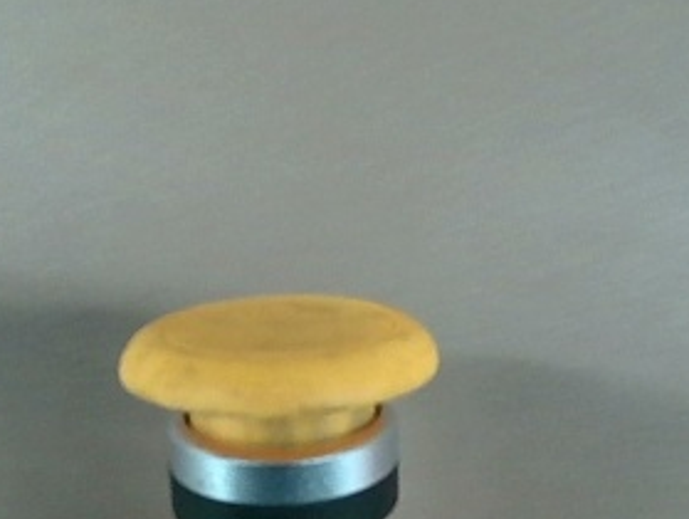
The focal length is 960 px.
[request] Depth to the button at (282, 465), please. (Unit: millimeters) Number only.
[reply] 113
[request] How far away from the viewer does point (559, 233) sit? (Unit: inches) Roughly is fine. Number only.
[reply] 8
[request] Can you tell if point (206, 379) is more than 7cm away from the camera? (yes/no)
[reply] Yes
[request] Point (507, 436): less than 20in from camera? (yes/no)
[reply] Yes
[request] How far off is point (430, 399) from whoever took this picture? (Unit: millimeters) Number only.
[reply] 202
